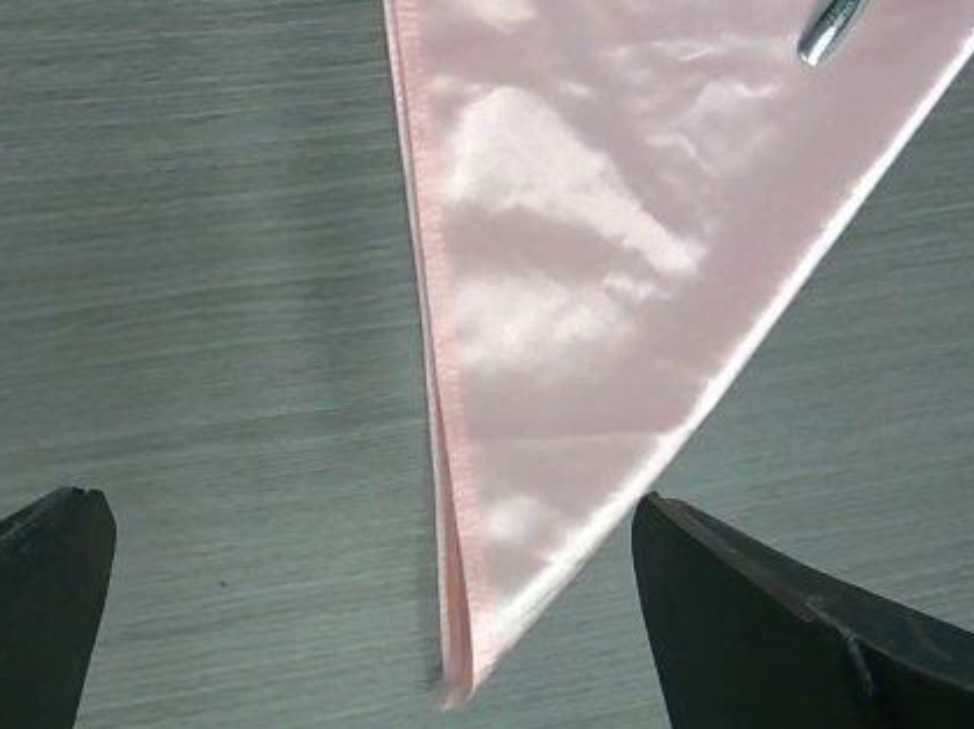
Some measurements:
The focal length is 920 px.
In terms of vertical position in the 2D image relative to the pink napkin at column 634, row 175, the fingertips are further down.
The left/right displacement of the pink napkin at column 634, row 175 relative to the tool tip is 9.4 centimetres to the right.
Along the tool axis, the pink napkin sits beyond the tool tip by 19.4 centimetres.
